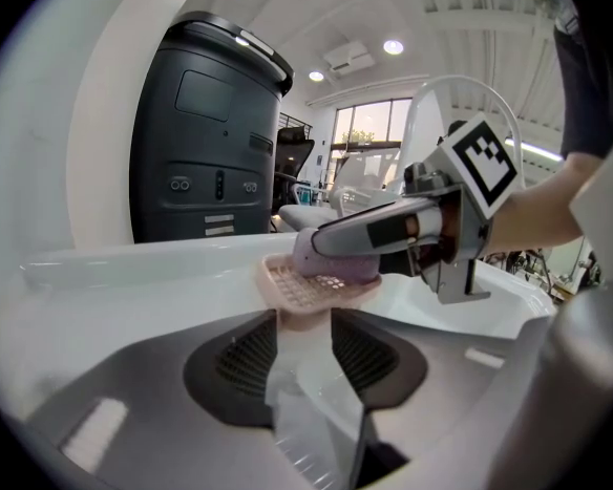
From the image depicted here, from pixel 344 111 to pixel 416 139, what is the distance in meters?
7.259

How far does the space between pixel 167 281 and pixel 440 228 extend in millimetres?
225

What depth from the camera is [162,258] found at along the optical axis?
0.105 m

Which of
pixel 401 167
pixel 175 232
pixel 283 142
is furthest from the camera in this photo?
pixel 283 142

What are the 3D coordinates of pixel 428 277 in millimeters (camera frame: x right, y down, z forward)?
(113, 32, 124)

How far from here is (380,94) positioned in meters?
3.760

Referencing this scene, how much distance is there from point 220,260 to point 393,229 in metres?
0.149

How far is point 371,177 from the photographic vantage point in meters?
0.806

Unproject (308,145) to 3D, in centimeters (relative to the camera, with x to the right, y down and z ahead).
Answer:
(1.5, -85.4, 120.0)

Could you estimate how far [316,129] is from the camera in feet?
18.558

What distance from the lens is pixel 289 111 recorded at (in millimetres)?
4891

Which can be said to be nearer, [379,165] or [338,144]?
[379,165]

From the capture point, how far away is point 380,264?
0.588ft

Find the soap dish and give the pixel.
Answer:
[295, 286]

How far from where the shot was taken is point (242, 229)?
54.1 centimetres

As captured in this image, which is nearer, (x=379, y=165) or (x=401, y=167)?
(x=401, y=167)

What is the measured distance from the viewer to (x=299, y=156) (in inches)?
48.30

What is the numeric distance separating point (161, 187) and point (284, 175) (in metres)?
0.771
